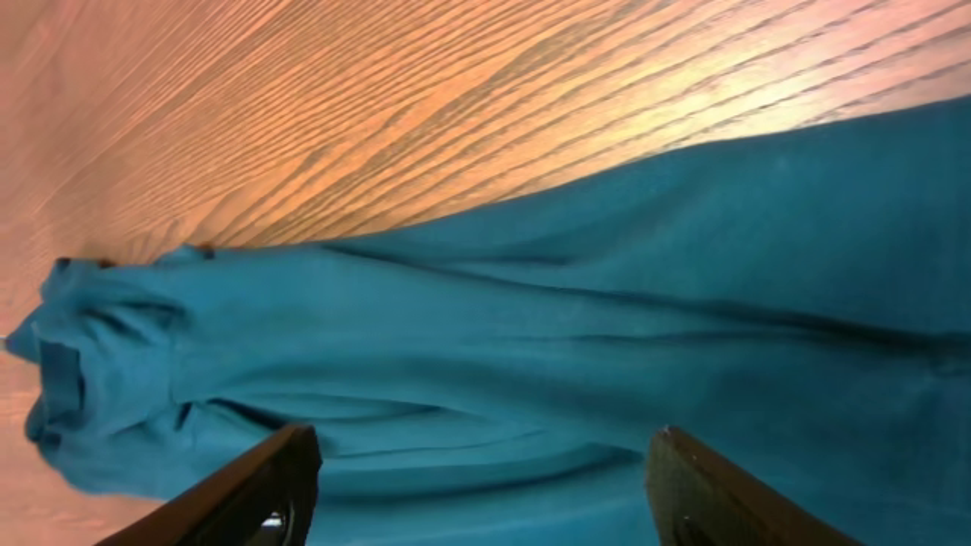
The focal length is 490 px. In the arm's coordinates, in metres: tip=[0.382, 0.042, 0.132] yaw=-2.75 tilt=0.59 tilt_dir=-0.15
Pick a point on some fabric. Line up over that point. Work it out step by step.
Fabric: at (716, 293)
Spot straight below the gripper: (636, 318)
Error right in the image ≈ 0.029 m
Error up in the image ≈ 0.014 m
Image right, in the arm's axes = (cos(yaw), sin(yaw)) = (cos(-2.75), sin(-2.75)) = (-0.924, -0.382)
Image up, in the arm's axes = (-sin(yaw), cos(yaw)) = (0.382, -0.924)
Move = error right × image right + error up × image up = 0.029 × (-0.924, -0.382) + 0.014 × (0.382, -0.924) = (-0.021, -0.024) m
Goal = tip + move = (0.382, 0.042) + (-0.021, -0.024) = (0.361, 0.018) m
Distance to move = √((-0.021)² + (-0.024)²) = 0.032 m
Lined up to begin with (within 0.02 m)? 0.032 ≥ 0.02, so no
